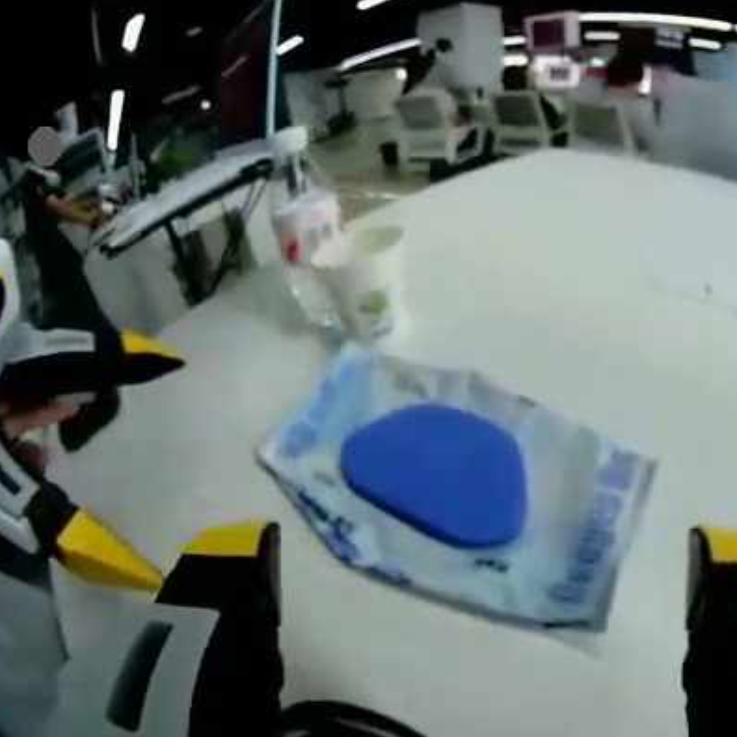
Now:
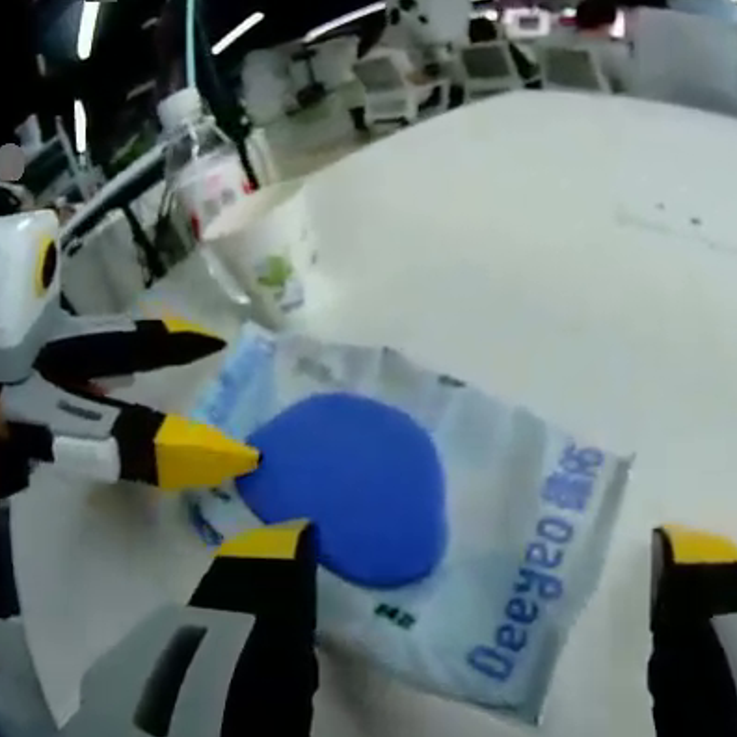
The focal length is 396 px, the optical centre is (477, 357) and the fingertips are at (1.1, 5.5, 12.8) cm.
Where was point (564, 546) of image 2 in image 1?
[615, 513]
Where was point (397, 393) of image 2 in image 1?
[484, 406]
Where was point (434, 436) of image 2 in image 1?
[516, 438]
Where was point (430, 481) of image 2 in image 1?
[513, 470]
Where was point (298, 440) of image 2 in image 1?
[396, 439]
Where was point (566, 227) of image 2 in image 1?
[606, 287]
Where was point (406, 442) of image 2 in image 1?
[492, 442]
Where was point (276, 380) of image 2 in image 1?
[373, 392]
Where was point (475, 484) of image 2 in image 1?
[548, 473]
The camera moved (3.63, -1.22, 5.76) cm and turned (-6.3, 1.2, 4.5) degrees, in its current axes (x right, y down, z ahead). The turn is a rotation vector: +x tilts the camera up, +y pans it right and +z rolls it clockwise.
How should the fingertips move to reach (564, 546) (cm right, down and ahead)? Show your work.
Same point in image 1: (615, 513)
Lens distortion: significant, but it mostly cancels in the depth
Corrected for the turn = (615, 513) rotated by (6.3, -1.2, -4.5) degrees = (611, 453)
Shift in y = 453 − 546 = -93 px
Pixels from centre = 453 − 357 = 96 px
Depth = (focal length × move down − pixels from centre × move ahead) / shift = (396 × (-1.22) − 96 × 5.76) / (-93) = (-483.12 − 552.96) / (-93) = -1036.08 / (-93) = 11.1 cm
Right of the camera ≈ 2.7 cm
Down from the camera ≈ 5.8 cm
Offset = (right, down, depth) − fingertips = (2.7, 5.8, 11.1) − (1.1, 5.5, 12.8) = (1.6, 0.3, -1.7) cm
Between the fingers? yes
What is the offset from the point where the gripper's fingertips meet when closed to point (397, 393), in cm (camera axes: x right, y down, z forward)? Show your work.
Same point in image 1: (484, 406)
Lens distortion: small
Corrected for the turn = (484, 406) rotated by (6.3, -1.2, -4.5) degrees = (478, 362)
Shift in x = 478 − 397 = 81 px
Pixels from centre = 478 − 477 = 1 px
Depth = (focal length × move right − pixels from centre × move ahead) / shift = (396 × 3.63 − 1 × 5.76) / 81 = (1437.48 − 5.76) / 81 = 1431.72 / 81 = 17.7 cm
Right of the camera ≈ -3.7 cm
Down from the camera ≈ 1.7 cm
Offset = (right, down, depth) − fingertips = (-3.7, 1.7, 17.7) − (1.1, 5.5, 12.8) = (-4.8, -3.8, 4.9) cm
Between the fingers? no
